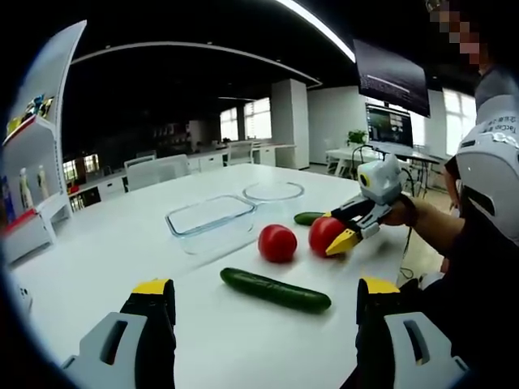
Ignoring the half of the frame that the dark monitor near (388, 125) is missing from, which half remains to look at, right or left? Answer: Right.
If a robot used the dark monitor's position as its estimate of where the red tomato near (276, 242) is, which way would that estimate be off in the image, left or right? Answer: Right.
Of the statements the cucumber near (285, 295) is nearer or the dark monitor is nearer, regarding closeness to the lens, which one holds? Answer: The cucumber is nearer.
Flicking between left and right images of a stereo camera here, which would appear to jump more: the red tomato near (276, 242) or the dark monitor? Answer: The red tomato.
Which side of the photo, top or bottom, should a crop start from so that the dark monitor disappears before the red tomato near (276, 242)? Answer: Top.
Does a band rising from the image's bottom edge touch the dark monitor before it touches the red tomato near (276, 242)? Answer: No.
